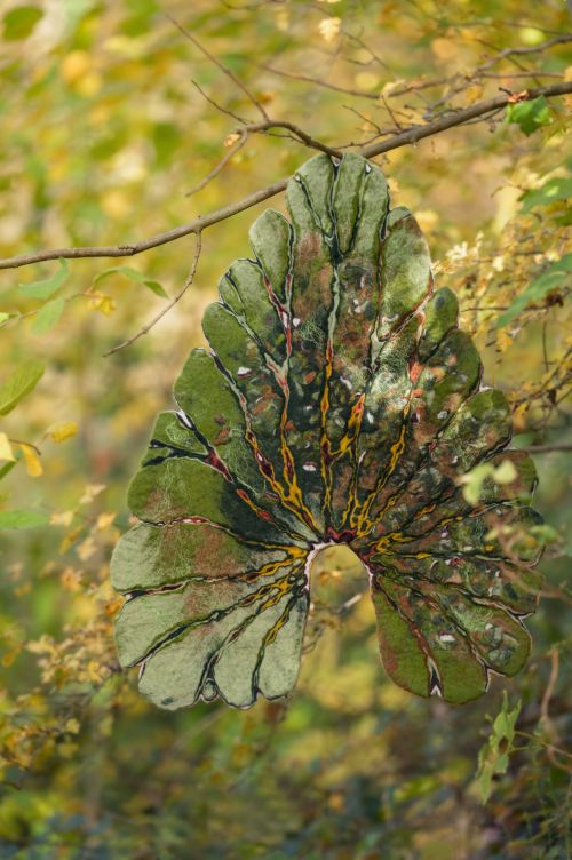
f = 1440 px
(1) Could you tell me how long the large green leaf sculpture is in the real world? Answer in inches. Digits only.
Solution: 14.1
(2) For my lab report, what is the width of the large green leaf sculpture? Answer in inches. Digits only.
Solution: 9.9
